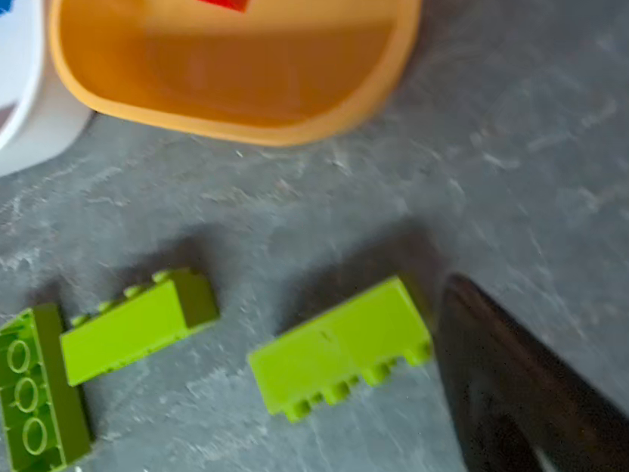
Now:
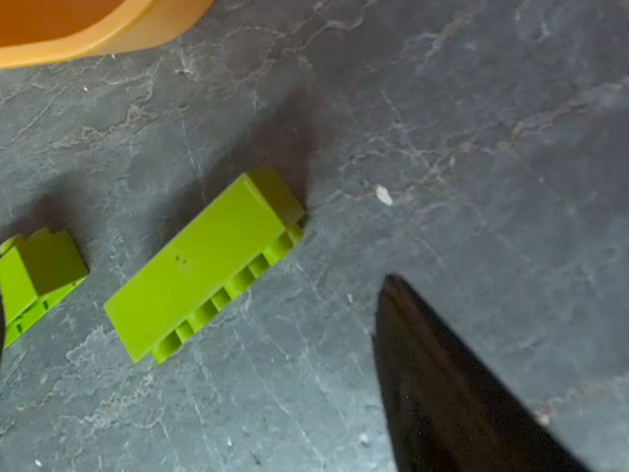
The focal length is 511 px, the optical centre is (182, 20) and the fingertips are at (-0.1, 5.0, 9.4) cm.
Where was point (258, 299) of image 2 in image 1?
[379, 390]
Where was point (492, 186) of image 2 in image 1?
out of view
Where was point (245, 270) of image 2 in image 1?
[384, 364]
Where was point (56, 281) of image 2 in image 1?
[198, 319]
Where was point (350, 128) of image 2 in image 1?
[493, 259]
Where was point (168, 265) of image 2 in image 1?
[313, 336]
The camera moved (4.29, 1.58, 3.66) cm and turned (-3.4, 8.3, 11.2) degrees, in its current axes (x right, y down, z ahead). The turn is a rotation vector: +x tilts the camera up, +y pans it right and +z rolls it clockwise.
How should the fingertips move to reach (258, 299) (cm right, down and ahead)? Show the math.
Same point in image 1: (379, 390)
Lens distortion: small
Without the rotation = (379, 390) rotated by (3.4, -8.3, -11.2) degrees = (351, 295)
Parallax in x = 351 - 258 = 93 px
Pixels from centre = 351 - 182 = 169 px
Depth = (focal length * move right - pixels from centre * move ahead) / parallax = (511 * 4.29 - 169 * 3.66) / 93 = (2192.19 - 618.54) / 93 = 1573.65 / 93 = 16.9 cm
Right of the camera ≈ 2.5 cm
Down from the camera ≈ 8.6 cm
Offset = (right, down, depth) - fingertips = (2.5, 8.6, 16.9) - (-0.1, 5.0, 9.4) = (2.6, 3.6, 7.5) cm
Would the fingertips close on that exact spot? no
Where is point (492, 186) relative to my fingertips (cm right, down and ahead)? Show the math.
Same point in image 1: out of view, so can't triangulate
Depth ≈ 15.4 cm
Right of the camera ≈ 9.4 cm
Down from the camera ≈ 4.7 cm
Offset = (right, down, depth) - fingertips = (9.4, 4.7, 15.4) - (-0.1, 5.0, 9.4) = (9.5, -0.3, 6.0) cm
Would the fingertips close on that exact spot? no
